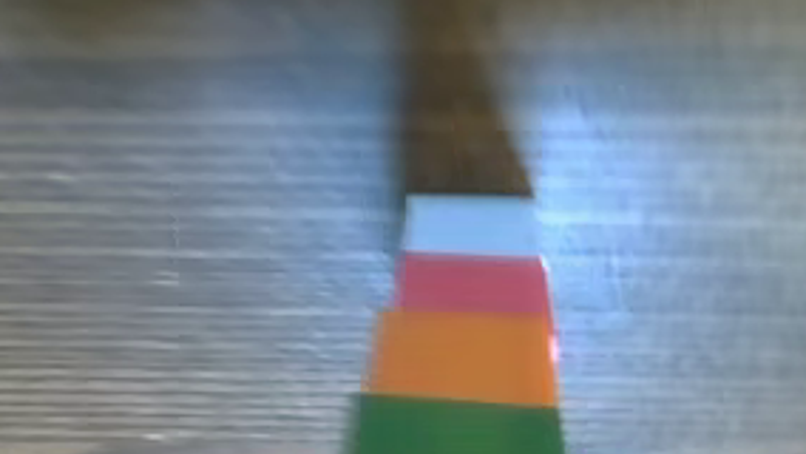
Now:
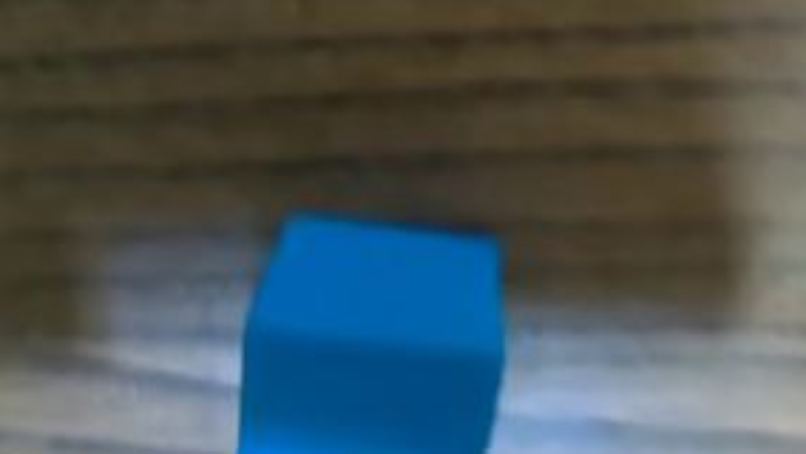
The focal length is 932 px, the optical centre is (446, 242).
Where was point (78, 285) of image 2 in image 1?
out of view
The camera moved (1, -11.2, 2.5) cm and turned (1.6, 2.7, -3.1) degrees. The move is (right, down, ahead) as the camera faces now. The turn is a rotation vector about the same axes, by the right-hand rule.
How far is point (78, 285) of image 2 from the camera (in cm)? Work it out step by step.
Same point in image 1: out of view, so can't triangulate
Estimated depth ≈ 11.7 cm
